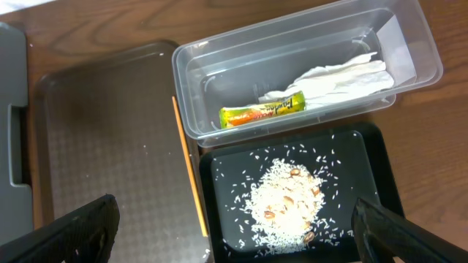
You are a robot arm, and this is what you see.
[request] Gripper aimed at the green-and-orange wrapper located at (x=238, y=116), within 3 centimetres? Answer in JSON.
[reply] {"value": false}
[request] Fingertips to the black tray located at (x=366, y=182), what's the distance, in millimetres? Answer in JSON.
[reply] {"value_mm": 337}
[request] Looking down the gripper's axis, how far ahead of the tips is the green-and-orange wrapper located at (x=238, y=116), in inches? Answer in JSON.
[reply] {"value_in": 10.8}
